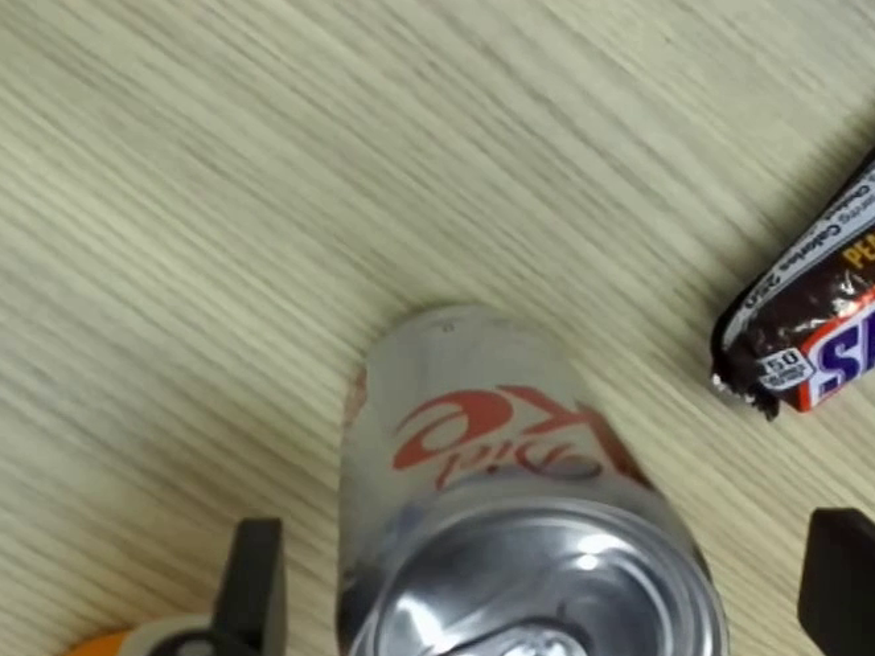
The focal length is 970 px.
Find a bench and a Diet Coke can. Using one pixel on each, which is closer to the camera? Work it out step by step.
Bench: pixel (62, 320), depth ≈ 22.7 cm
Diet Coke can: pixel (513, 545), depth ≈ 13.4 cm
Comparison: 13.4 < 22.7
Closer to the camera: Diet Coke can
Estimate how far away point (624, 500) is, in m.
0.135
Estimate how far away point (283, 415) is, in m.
0.235
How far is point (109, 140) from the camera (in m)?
0.212
